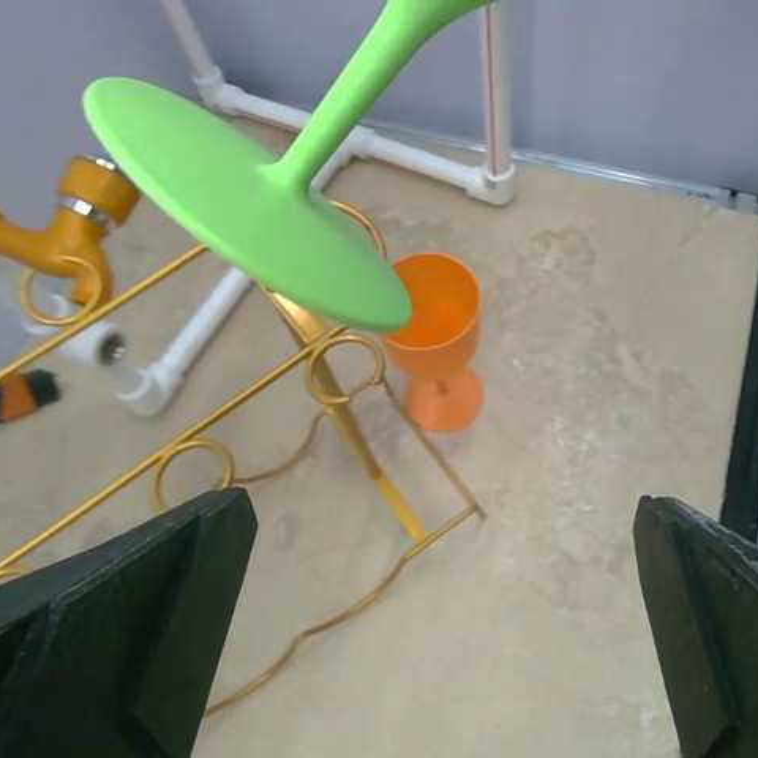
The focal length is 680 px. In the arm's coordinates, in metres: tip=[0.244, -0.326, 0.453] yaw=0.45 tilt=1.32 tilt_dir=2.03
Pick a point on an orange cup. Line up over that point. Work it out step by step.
Orange cup: at (431, 348)
Where the gripper would land: (487, 672)
Gap right in the image ≈ -0.033 m
Gap up in the image ≈ 0.201 m
Image right, in the arm's axes = (cos(yaw), sin(yaw)) = (cos(0.45), sin(0.45)) = (0.900, 0.435)
Image up, in the arm's axes = (-sin(yaw), cos(yaw)) = (-0.435, 0.900)
Move = gap right × image right + gap up × image up = -0.033 × (0.900, 0.435) + 0.201 × (-0.435, 0.900) = (-0.117, 0.167) m
Target = tip + move = (0.244, -0.326) + (-0.117, 0.167) = (0.127, -0.159) m
Distance to move = √((-0.117)² + 0.167²) = 0.204 m
Lined up before the move (within 0.02 m)? 0.204 ≥ 0.02, so no
